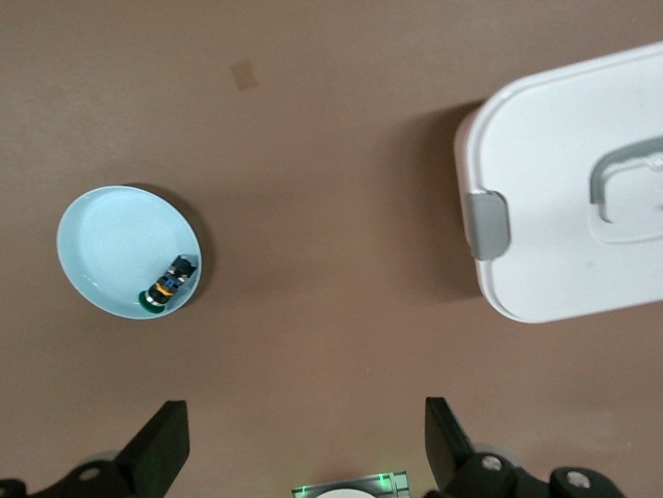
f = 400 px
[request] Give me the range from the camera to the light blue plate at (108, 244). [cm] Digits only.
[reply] 53.3
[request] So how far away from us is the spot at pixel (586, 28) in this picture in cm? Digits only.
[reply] 44.7
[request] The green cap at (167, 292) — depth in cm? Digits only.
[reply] 51.4
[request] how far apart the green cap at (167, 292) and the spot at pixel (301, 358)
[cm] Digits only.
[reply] 21.3
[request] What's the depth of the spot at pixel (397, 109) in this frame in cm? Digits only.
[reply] 47.8
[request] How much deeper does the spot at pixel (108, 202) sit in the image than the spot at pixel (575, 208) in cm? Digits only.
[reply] 15.1
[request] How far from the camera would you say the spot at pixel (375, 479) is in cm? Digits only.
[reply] 67.5
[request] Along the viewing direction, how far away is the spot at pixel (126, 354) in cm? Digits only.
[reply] 59.3
